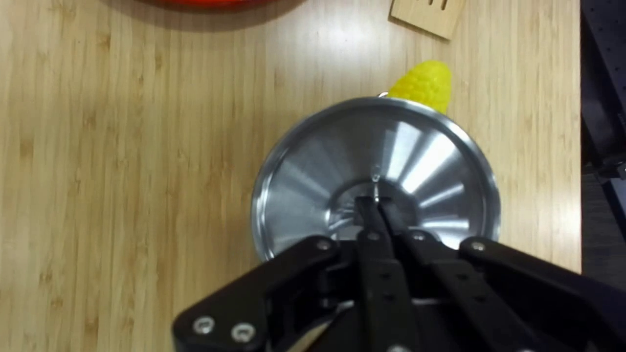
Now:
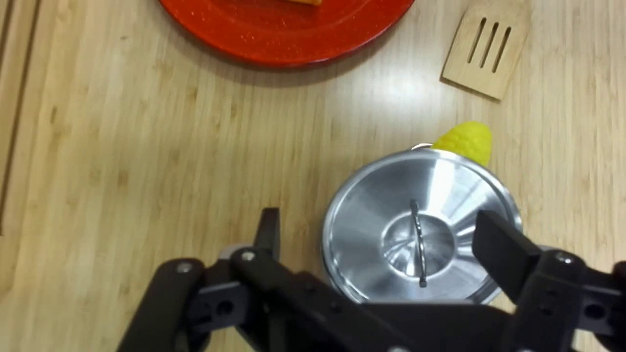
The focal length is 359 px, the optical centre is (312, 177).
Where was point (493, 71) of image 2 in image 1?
[442, 8]
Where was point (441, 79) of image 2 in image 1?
[389, 18]
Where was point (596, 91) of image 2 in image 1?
[538, 29]
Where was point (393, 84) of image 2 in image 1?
[339, 25]
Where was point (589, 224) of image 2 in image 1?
[532, 163]
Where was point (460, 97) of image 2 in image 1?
[410, 37]
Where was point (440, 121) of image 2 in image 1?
[390, 65]
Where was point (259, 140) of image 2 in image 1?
[192, 94]
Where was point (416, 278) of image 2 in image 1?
moved
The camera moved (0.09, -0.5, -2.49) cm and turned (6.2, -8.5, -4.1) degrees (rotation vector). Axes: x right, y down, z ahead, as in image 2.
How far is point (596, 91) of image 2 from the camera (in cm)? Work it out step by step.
Same point in image 1: (538, 29)
Lens distortion: small
Corrected for the turn = (538, 29) rotated by (-6.2, 8.5, 4.1) degrees = (620, 78)
Shift in x = 620 - 596 = 24 px
Pixels from centre = 620 - 312 = 308 px
Depth = (focal length * move right - pixels from centre * move ahead) / shift = (359 * 0.09 - 308 * (-2.49)) / 24 = (32.31 - (-766.92)) / 24 = 799.23 / 24 = 33.3 cm
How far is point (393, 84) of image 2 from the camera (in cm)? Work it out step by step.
Same point in image 1: (339, 25)
Lens distortion: small
Corrected for the turn = (339, 25) rotated by (-6.2, 8.5, 4.1) degrees = (401, 70)
Shift in y = 70 - 84 = -14 px
Pixels from centre = 70 - 177 = -107 px
Depth = (focal length * move down - pixels from centre * move ahead) / shift = (359 * (-0.5) - (-107) * (-2.49)) / (-14) = (-179.5 - 266.43) / (-14) = -445.93 / (-14) = 31.9 cm
